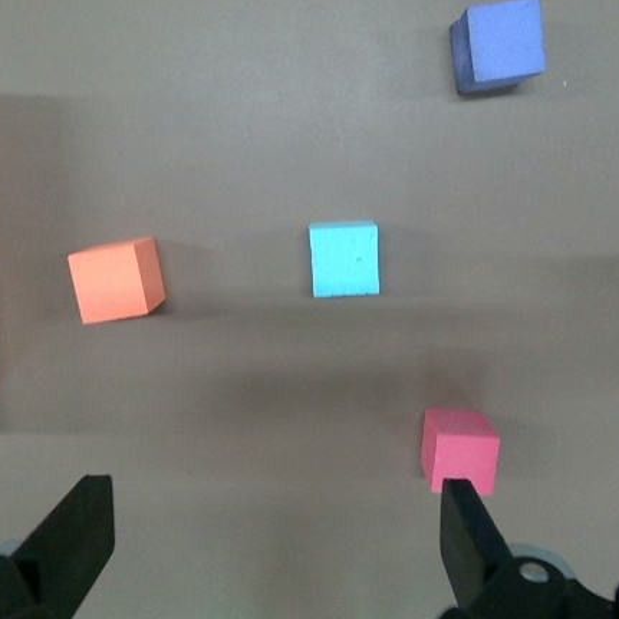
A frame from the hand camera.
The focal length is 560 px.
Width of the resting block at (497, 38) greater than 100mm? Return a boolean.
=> False
